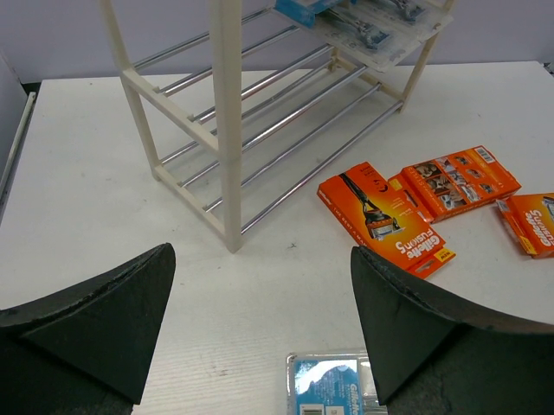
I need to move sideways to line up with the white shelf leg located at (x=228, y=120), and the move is 35 mm to the left.
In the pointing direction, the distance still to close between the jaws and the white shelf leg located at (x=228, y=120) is 146 mm.
